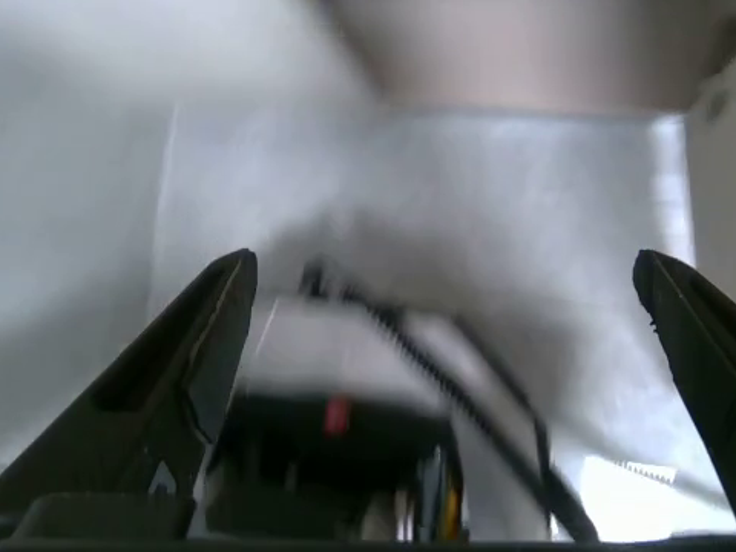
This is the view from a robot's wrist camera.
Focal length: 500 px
Query: Checking: how far is the point at <14, 347> from my camera right now?
Result: around 707mm
Query: Checking: how far is the point at <586, 101> from my camera right now?
Result: around 592mm
Query: Checking: how far is the point at <453, 292> from my camera right now?
Result: around 766mm
Query: Checking: how far is the point at <258, 45> from my camera right now?
Result: around 515mm
Query: Checking: how far is the point at <97, 236> from my camera right now?
Result: around 801mm
Query: Checking: how far is the point at <92, 118> from my camera right now?
Result: around 762mm
